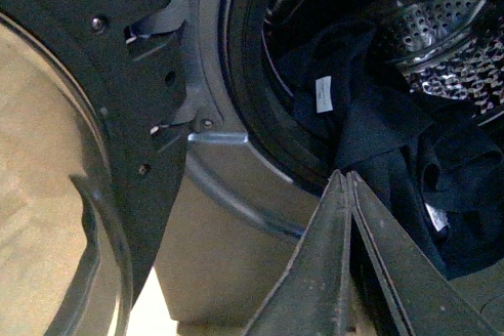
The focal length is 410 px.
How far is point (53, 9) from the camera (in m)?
0.208
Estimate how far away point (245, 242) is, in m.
0.487
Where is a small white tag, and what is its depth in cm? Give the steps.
Pixel: (324, 94)
Endpoints: (323, 77), (324, 112)
Size in the image = sqrt((324 - 323)**2 + (112 - 77)**2) = 35 px
Actual size ~ 4.1 cm
Distance from the camera = focal length * actual size / size in the image = 410 * 4.1 / 35 = 48.0 cm
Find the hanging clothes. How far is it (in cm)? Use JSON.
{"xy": [455, 184], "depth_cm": 42.8}
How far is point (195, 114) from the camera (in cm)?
36.2
